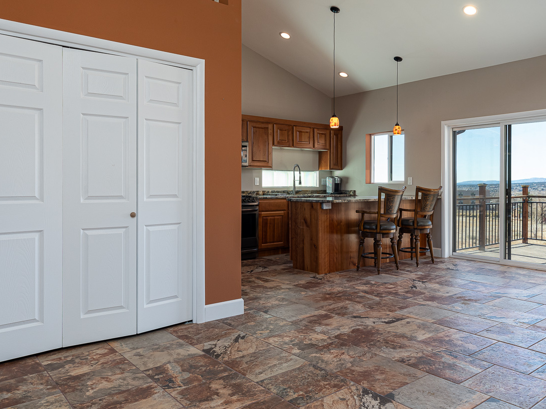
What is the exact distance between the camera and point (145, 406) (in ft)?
7.99

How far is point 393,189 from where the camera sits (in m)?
5.49

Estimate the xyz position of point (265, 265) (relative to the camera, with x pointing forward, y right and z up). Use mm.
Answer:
(6603, -48, -879)

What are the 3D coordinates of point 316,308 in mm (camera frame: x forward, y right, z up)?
(4079, 437, -957)

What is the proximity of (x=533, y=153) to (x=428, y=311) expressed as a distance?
316 centimetres

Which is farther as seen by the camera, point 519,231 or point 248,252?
point 248,252

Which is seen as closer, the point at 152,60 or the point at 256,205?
the point at 152,60

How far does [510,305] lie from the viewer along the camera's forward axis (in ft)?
12.6

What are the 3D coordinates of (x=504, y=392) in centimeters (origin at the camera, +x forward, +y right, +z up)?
(222, 126, -103)

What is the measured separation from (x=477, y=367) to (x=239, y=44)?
315 cm

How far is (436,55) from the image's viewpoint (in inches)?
234

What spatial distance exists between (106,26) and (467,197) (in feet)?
17.2

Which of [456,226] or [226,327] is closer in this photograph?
[226,327]

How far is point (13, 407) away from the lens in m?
2.55

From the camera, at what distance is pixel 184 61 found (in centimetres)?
364

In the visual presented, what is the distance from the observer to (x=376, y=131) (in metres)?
7.62

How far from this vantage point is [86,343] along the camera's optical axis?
11.3 ft

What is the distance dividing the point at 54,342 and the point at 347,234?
11.8 ft

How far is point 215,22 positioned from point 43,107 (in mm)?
1452

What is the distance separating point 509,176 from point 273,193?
392cm

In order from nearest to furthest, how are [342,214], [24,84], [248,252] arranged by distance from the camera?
[24,84] < [342,214] < [248,252]

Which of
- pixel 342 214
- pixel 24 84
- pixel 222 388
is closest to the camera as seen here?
pixel 222 388

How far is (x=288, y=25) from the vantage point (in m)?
6.47
